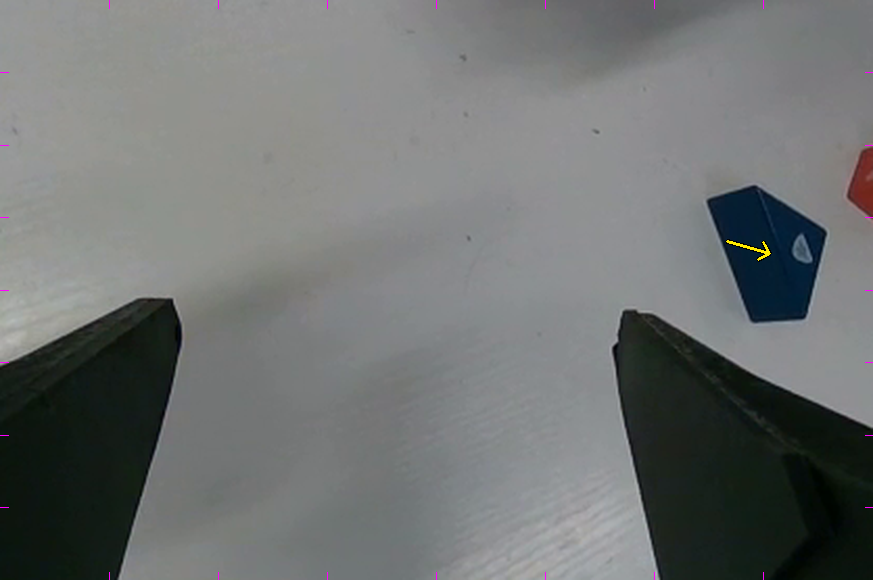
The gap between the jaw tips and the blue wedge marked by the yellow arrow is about 23.3 centimeters.
